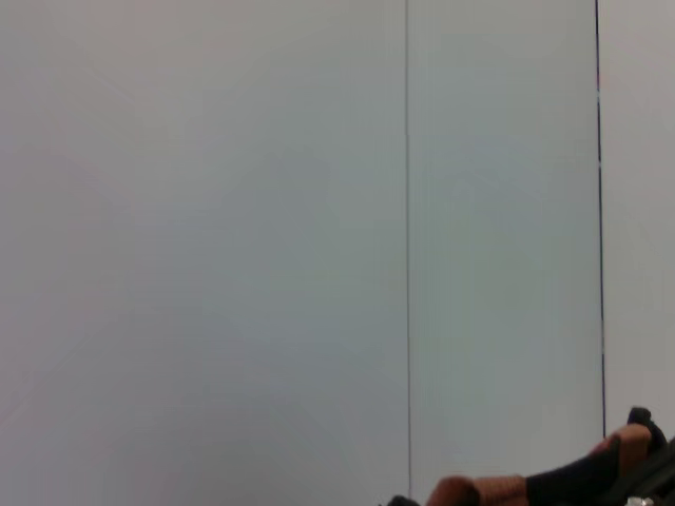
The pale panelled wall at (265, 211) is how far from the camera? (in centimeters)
45.0 centimeters
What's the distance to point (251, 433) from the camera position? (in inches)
17.3 inches
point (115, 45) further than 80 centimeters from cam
No
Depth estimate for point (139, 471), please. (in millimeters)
394 millimeters
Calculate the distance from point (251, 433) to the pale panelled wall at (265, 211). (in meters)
0.153 meters
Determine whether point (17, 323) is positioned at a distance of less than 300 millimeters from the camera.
No
